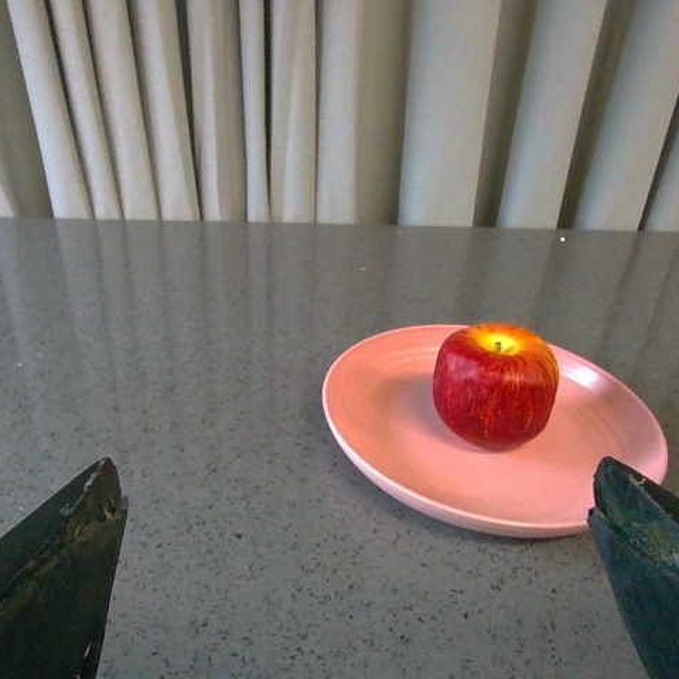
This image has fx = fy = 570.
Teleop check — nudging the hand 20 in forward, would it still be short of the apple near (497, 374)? No.
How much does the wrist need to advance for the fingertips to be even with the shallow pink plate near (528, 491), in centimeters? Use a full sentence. The forward distance from the fingertips along the approach axis to the shallow pink plate near (528, 491) is 15.2 cm.
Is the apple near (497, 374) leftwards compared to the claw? No.
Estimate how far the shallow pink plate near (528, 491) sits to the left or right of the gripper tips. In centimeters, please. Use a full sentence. Lining my fingers up with the shallow pink plate near (528, 491) takes a sideways move of 12.0 cm right.
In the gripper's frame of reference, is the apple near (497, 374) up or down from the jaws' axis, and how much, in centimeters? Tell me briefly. Shift 9.4 cm down.
